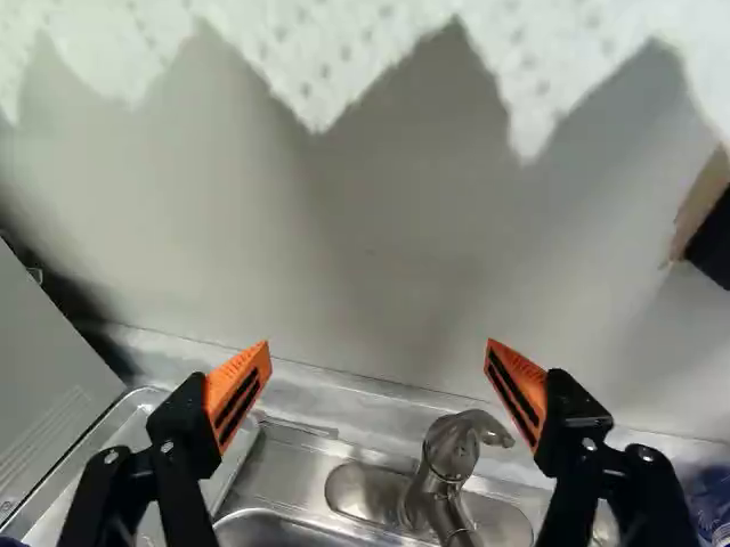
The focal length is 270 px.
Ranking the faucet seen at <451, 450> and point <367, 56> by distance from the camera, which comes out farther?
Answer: The faucet seen at <451, 450>
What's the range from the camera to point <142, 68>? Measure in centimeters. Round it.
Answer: Roughly 21 cm
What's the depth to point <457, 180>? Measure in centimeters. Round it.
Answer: Roughly 21 cm
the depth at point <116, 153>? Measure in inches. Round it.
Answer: Roughly 10 in
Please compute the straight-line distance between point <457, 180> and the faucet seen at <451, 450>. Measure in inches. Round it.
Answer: Roughly 9 in
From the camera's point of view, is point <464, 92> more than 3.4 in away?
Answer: Yes
